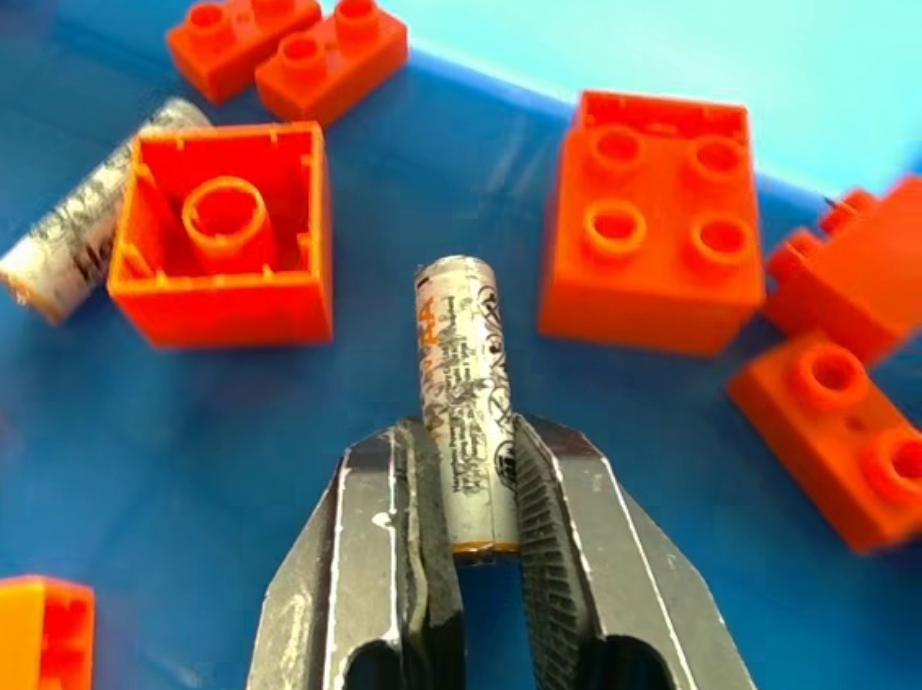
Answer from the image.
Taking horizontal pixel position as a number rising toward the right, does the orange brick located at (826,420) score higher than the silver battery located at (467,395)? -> yes
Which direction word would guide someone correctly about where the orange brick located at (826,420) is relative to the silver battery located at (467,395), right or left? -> right
